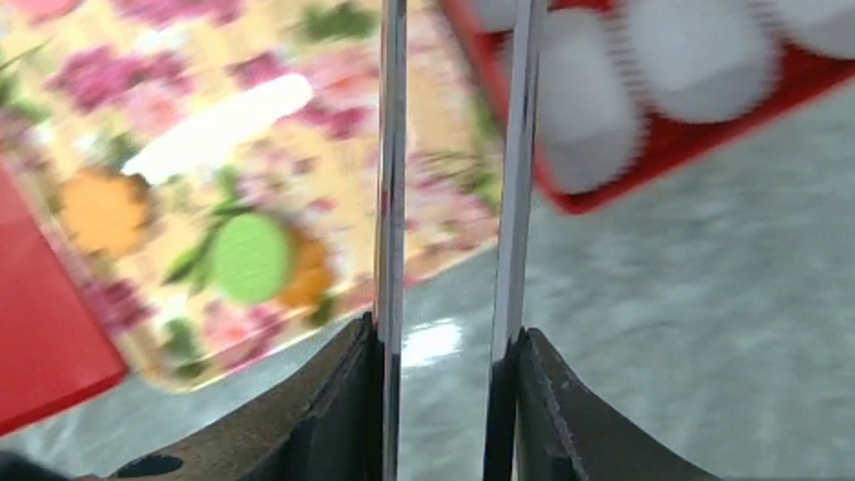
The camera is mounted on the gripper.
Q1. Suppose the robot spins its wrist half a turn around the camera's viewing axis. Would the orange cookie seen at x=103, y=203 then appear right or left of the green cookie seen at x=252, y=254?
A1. Right

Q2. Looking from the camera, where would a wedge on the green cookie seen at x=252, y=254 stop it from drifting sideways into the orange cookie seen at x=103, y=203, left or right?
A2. Left

